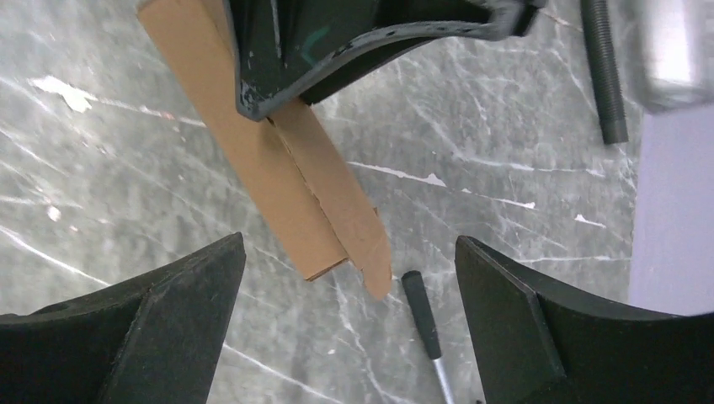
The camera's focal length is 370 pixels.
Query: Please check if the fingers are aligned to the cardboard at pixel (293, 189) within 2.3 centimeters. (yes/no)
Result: No.
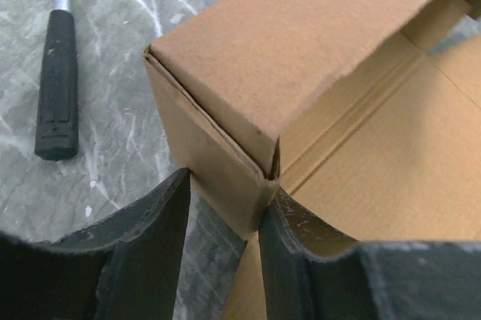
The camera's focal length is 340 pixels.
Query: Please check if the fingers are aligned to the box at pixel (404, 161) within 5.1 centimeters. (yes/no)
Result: No.
